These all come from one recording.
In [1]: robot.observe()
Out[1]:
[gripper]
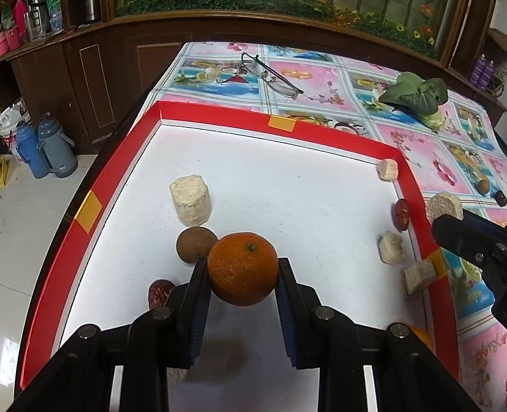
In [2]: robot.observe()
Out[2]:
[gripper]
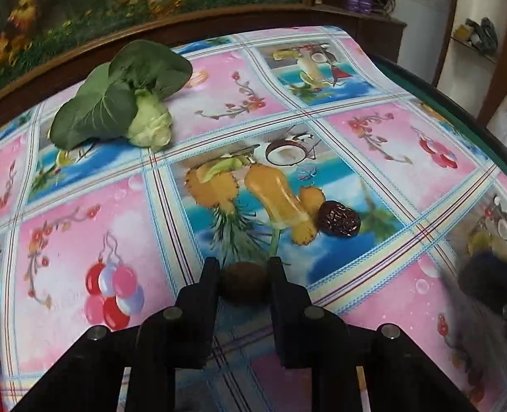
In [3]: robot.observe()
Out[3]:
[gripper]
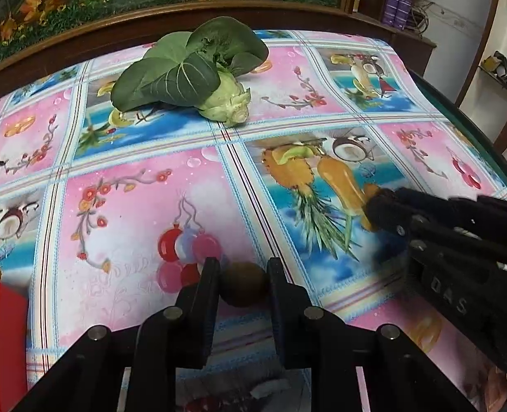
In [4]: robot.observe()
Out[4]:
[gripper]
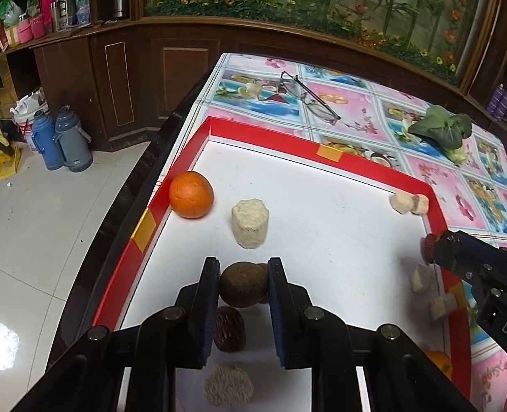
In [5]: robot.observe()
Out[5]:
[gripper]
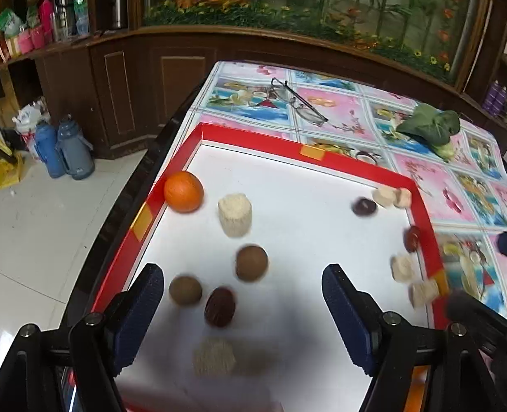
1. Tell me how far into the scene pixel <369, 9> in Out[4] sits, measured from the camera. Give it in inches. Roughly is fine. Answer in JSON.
{"estimate_in": 32}
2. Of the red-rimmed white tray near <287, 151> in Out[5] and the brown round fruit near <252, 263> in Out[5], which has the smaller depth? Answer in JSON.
{"estimate": "brown round fruit"}
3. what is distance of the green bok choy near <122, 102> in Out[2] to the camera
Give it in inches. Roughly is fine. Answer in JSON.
{"estimate_in": 6}
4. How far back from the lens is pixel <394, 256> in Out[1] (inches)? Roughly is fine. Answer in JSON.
{"estimate_in": 6}
